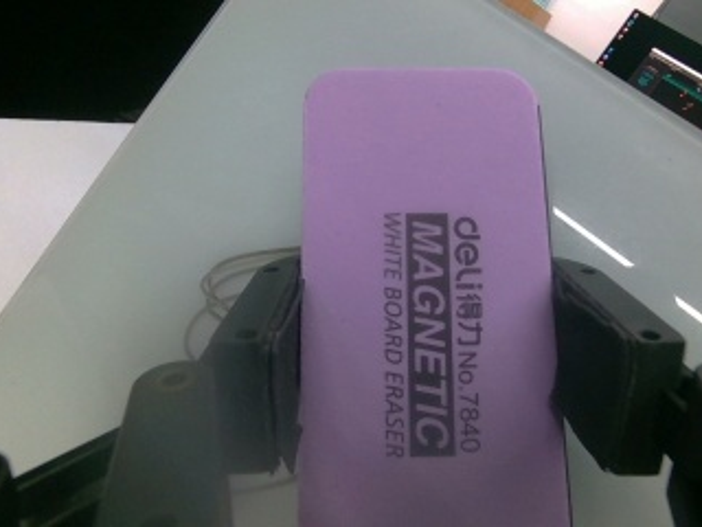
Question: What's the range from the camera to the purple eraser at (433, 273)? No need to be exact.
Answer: about 3 inches

